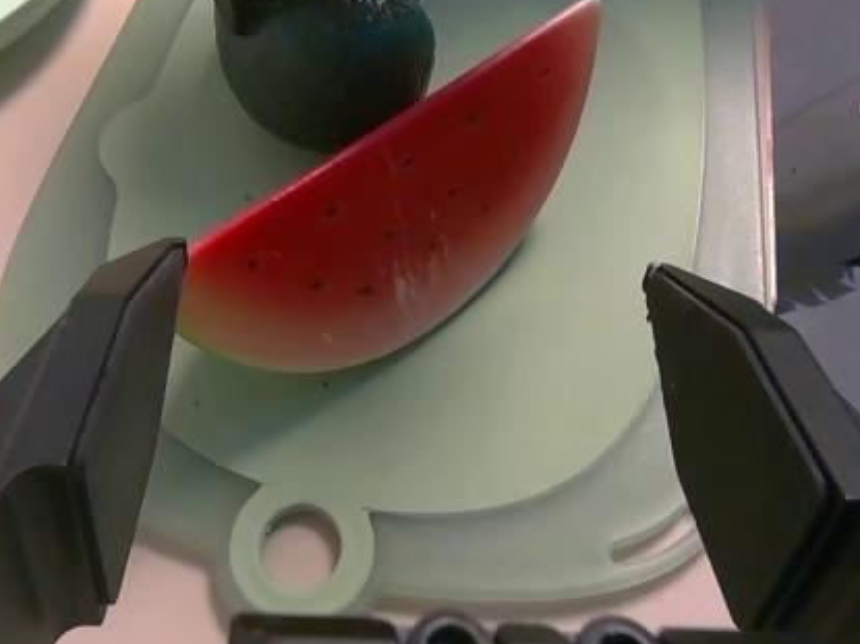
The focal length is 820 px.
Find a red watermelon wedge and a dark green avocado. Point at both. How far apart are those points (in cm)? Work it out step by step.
Red watermelon wedge: at (328, 276), depth ≈ 18.1 cm
Dark green avocado: at (336, 52), depth ≈ 22.9 cm
Offset in the image plane ≈ 6.0 cm
Depth offset = 22.9 - 18.1 = 4.8 cm
Straight-line distance = sqrt(offset in the image plane^2 + depth offset^2) = sqrt(6.0^2 + 4.8^2) = 7.7 cm
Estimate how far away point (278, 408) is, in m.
0.21
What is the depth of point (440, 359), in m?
0.21
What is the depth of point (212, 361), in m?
0.22
